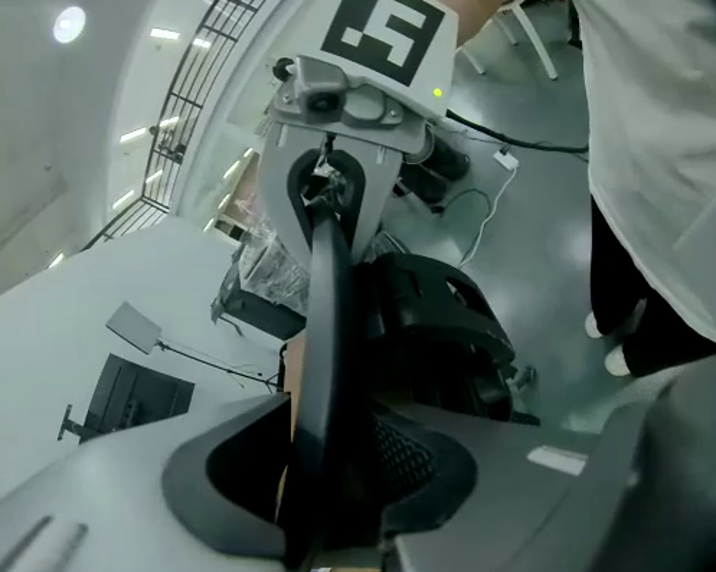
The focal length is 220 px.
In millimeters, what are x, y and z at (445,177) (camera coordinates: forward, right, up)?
(1687, 754, 889)

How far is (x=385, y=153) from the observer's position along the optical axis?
13.9 cm

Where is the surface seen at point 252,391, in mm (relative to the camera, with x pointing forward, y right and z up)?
(1658, -904, -949)

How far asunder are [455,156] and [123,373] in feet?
9.66

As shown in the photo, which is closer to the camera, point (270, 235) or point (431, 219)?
point (270, 235)

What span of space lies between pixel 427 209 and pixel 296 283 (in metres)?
1.24

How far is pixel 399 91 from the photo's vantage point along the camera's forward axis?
0.11m

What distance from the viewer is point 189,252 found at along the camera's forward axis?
213.2 centimetres

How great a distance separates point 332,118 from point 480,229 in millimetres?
1459

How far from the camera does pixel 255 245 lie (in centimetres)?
113.7

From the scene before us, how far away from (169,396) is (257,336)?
941 mm

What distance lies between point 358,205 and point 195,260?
2778 mm

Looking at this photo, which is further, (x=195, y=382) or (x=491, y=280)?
(x=195, y=382)

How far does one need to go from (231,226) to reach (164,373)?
125.1cm

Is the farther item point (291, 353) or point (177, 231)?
point (177, 231)

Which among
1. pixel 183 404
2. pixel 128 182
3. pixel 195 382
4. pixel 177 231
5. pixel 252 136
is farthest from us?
pixel 128 182

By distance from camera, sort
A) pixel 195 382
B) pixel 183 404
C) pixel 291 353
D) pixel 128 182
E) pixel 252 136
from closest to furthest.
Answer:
pixel 291 353
pixel 183 404
pixel 195 382
pixel 252 136
pixel 128 182

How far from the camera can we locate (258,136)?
10.427 ft

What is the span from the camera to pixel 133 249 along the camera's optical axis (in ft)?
5.22

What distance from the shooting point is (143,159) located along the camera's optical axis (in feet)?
14.72

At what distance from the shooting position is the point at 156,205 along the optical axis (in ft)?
11.91

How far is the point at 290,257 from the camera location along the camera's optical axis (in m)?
1.08

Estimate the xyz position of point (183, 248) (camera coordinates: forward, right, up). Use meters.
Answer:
(2.108, -2.113, 0.473)
